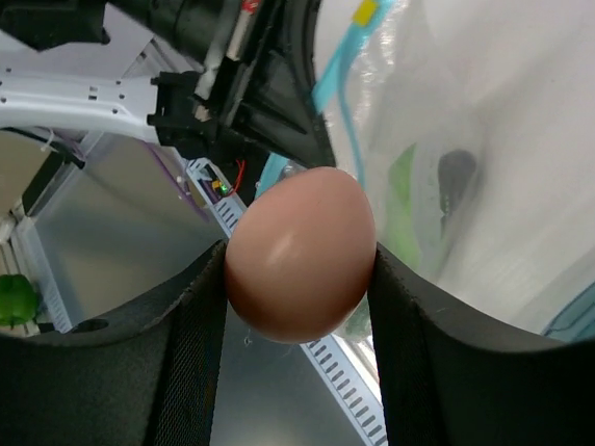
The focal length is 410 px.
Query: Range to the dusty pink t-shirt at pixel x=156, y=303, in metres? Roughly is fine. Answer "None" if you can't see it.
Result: None
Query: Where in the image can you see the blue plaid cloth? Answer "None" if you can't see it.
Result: None
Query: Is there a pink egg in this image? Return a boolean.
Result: True
